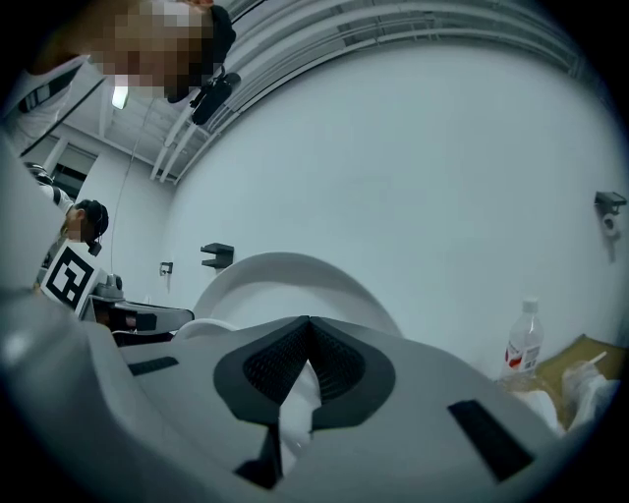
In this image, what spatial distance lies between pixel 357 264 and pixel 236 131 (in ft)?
5.171

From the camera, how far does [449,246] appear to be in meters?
0.272

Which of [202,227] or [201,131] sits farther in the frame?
[201,131]

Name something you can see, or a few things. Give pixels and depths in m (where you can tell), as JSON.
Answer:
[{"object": "lid", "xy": [285, 269], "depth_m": 0.191}, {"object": "bottle", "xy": [525, 344]}]

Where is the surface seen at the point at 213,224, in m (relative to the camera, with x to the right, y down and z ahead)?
(-0.602, -0.137, 0.808)

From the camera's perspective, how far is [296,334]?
0.085 metres

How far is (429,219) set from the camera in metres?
0.306

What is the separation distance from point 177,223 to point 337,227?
5.899 ft

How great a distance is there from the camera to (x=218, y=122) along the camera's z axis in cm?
119.0

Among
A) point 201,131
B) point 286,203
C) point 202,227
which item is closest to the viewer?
point 286,203

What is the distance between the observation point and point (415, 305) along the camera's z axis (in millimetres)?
283

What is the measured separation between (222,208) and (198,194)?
65.4 cm

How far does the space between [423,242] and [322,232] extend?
0.271m

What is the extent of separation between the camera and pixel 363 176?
1.376ft

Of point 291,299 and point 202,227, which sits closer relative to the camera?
point 291,299

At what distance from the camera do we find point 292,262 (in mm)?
181

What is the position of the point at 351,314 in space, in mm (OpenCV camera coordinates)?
(42, 72, 147)

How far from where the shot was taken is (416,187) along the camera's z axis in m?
0.336
